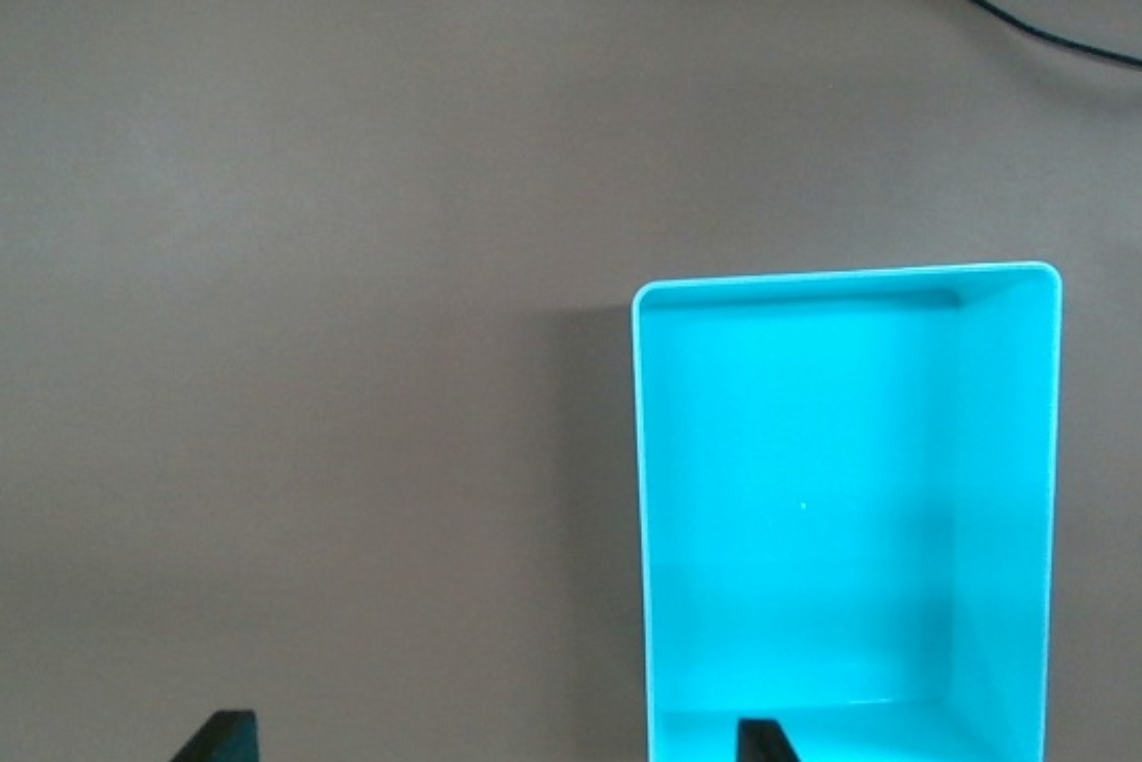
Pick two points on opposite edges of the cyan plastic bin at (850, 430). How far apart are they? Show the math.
Physical size ≈ 25.6 cm
Edge pixels: (643, 541), (1050, 527)
Apparent size = √((1050 - 643)² + (541 - 527)²) = 407 px
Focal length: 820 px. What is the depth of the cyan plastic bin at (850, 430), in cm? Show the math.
Depth = focal length × physical size / apparent size = 820 × 25.6 / 407 = 51.6 cm
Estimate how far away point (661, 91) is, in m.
0.543
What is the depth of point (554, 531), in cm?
58.6
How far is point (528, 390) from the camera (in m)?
0.572
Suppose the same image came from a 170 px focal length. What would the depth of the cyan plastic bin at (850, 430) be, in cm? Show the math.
Depth = focal length × physical size / apparent size = 170 × 25.6 / 407 = 10.7 cm
